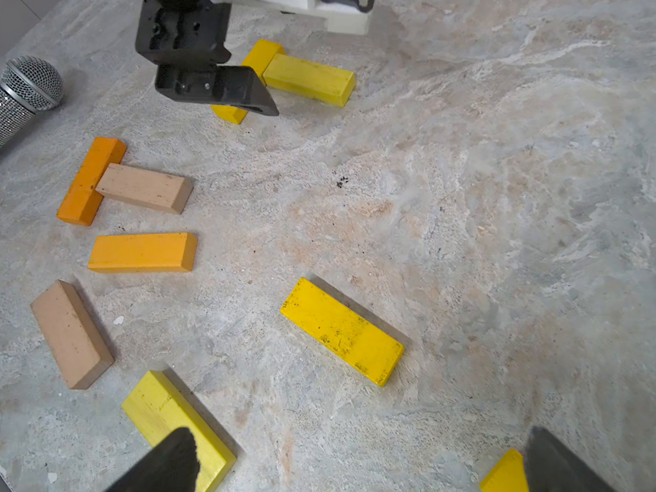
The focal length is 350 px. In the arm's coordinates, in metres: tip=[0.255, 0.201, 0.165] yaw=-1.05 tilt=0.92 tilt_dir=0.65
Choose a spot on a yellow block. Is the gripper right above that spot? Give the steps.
Yellow block: at (360, 344)
Going straight down, the gripper lands at: (394, 431)
Error right in the image ≈ -0.020 m
Error up in the image ≈ 0.051 m
Image right, in the arm's axes = (cos(yaw), sin(yaw)) = (cos(-1.05), sin(-1.05)) = (0.498, -0.867)
Image up, in the arm's axes = (-sin(yaw), cos(yaw)) = (0.867, 0.498)
Move = error right × image right + error up × image up = -0.020 × (0.498, -0.867) + 0.051 × (0.867, 0.498) = (0.034, 0.043) m
Target = tip + move = (0.255, 0.201) + (0.034, 0.043) = (0.289, 0.244) m
Length of the move = √(0.034² + 0.043²) = 0.055 m
Lined up (within 0.02 m)? 0.055 ≥ 0.02, so no
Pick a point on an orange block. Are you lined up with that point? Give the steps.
Orange block: at (78, 208)
Going straight down, the gripper lands at: (394, 431)
Error right in the image ≈ -0.297 m
Error up in the image ≈ 0.175 m
Image right, in the arm's axes = (cos(yaw), sin(yaw)) = (cos(-1.05), sin(-1.05)) = (0.498, -0.867)
Image up, in the arm's axes = (-sin(yaw), cos(yaw)) = (0.867, 0.498)
Move = error right × image right + error up × image up = -0.297 × (0.498, -0.867) + 0.175 × (0.867, 0.498) = (0.004, 0.345) m
Target = tip + move = (0.255, 0.201) + (0.004, 0.345) = (0.259, 0.546) m
Length of the move = √(0.004² + 0.345²) = 0.345 m
Lined up (within 0.02 m)? 0.345 ≥ 0.02, so no
